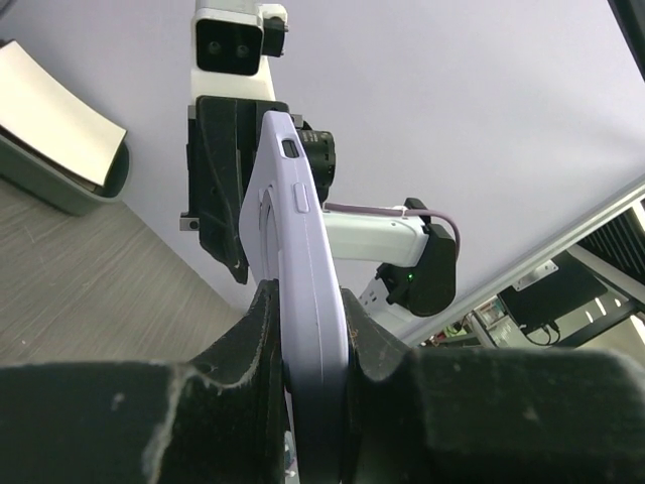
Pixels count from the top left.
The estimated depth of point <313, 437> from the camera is 83mm.
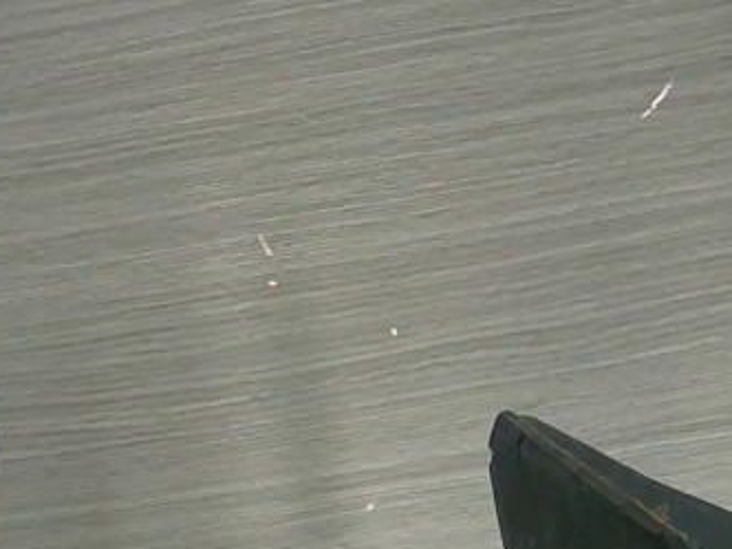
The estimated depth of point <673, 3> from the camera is 422mm.
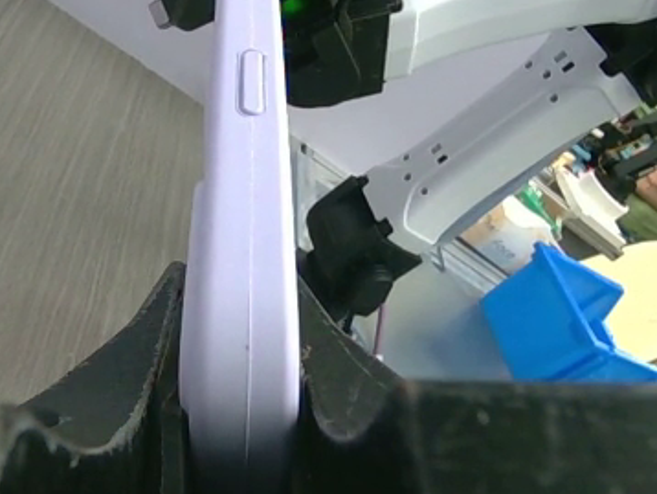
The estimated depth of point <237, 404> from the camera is 81mm.
